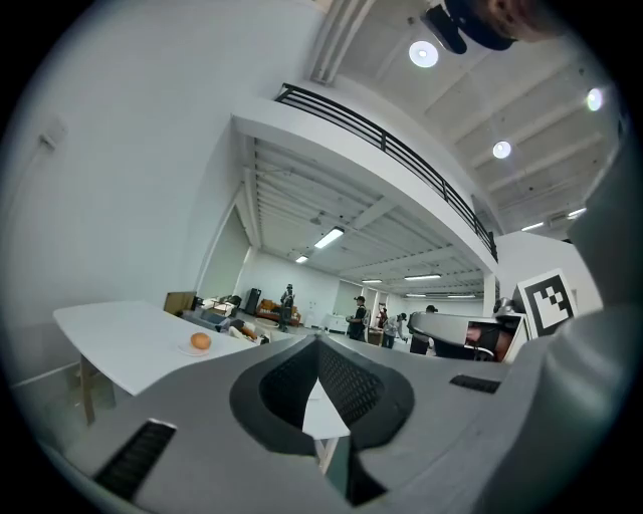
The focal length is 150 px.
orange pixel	200,341
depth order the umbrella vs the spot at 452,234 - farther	Not found
